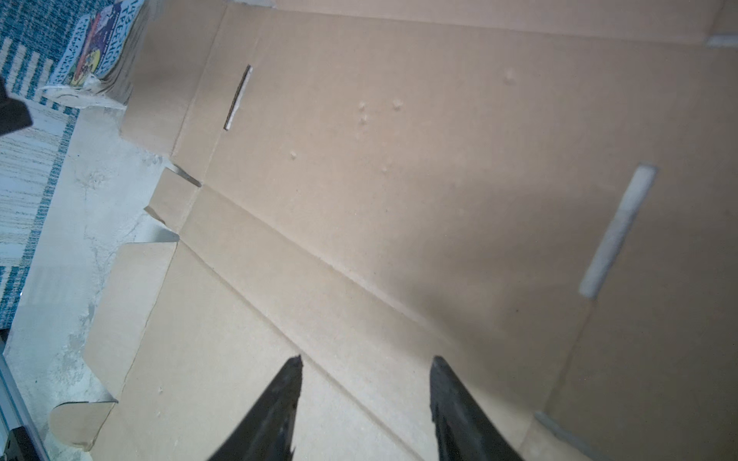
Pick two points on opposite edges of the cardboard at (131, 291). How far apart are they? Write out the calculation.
Physical size ≈ 14.3 cm
Edges: (99, 378), (149, 243)
Size in pixels = √((149 − 99)² + (378 − 243)²) = 144 px
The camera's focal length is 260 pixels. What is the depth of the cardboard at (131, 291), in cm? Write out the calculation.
Depth = focal length × physical size ÷ size in pixels = 260 × 14.3 ÷ 144 = 25.8 cm
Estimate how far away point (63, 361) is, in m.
0.306
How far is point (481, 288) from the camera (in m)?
0.130
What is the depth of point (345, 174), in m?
0.174
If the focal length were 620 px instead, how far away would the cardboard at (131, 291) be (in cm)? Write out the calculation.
Depth = focal length × physical size ÷ size in pixels = 620 × 14.3 ÷ 144 = 61.6 cm
